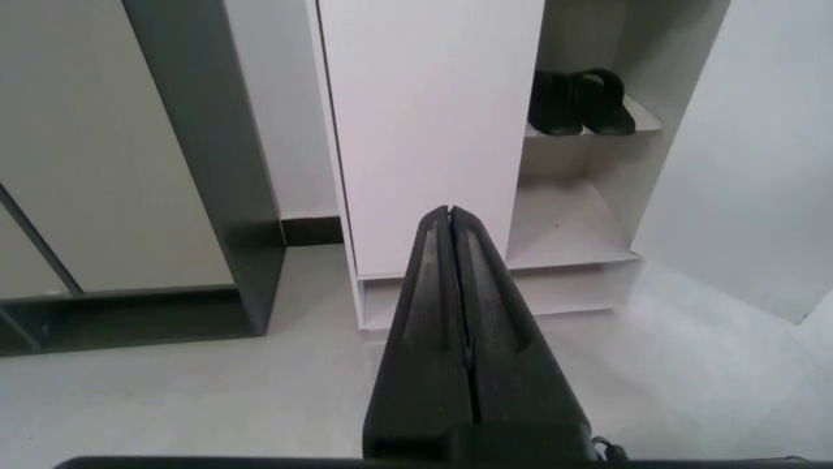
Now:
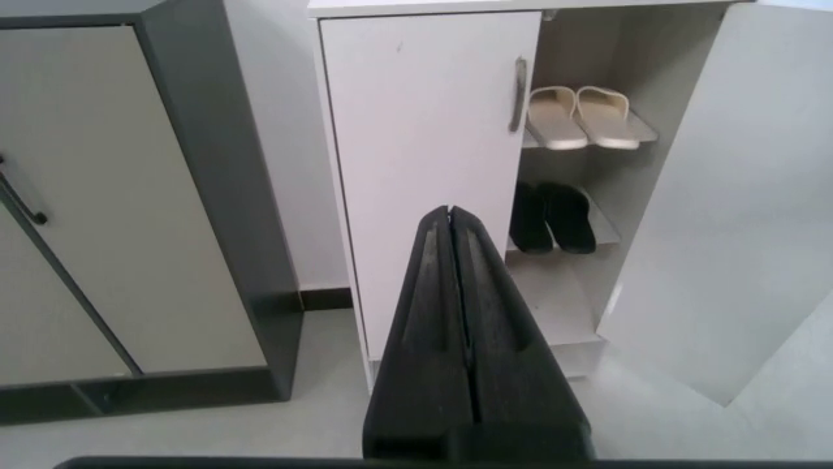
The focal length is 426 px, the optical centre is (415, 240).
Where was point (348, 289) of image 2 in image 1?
[337, 223]
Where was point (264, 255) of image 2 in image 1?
[232, 152]
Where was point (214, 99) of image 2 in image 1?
out of view
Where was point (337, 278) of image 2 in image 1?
[325, 206]
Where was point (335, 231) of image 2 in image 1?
[319, 141]
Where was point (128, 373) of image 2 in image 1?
[64, 291]
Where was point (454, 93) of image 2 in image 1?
out of view
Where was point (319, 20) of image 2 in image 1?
out of view
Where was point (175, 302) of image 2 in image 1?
[113, 189]
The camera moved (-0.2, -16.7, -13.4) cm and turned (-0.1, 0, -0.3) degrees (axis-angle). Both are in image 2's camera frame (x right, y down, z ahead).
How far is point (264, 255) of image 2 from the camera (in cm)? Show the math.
Same point in image 1: (232, 152)
Lens distortion: small
Corrected for the turn = (232, 152) rotated by (0.1, 0, 0.3) degrees = (232, 150)
Shift in y = 150 - 255 = -105 px
Pixels from centre = 150 - 240 = -90 px
Depth = (focal length × move down - pixels from centre × move ahead) / shift = (426 × (-16.7) - (-90) × (-13.4)) / (-105) = (-7114.2 - 1206) / (-105) = -8320.2 / (-105) = 79.2 cm
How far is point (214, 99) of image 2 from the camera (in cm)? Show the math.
Same point in image 1: out of view, so can't triangulate
Estimated depth ≈ 59.3 cm
